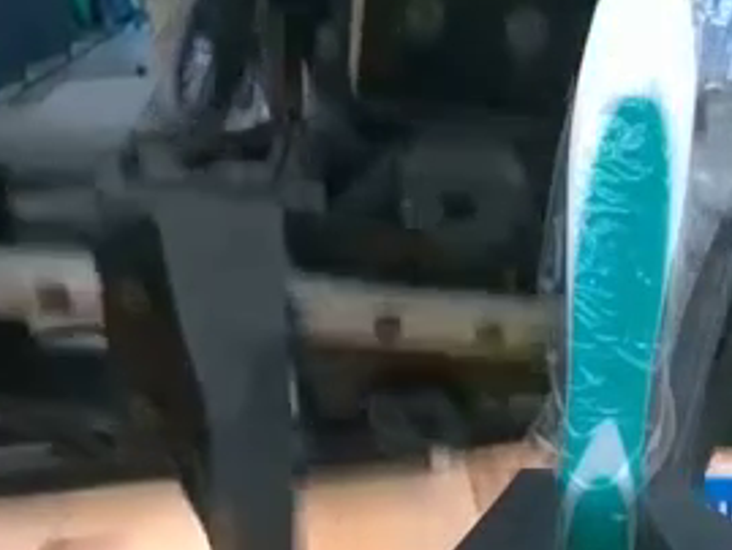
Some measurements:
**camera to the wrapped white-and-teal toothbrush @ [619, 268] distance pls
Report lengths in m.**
0.091 m

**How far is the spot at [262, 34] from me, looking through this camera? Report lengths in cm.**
16.9 cm

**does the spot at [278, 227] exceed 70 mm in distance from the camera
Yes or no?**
yes

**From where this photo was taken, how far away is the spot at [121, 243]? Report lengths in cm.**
15.3 cm

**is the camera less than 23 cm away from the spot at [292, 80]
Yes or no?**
yes

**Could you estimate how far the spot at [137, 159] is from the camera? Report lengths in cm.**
15.8 cm

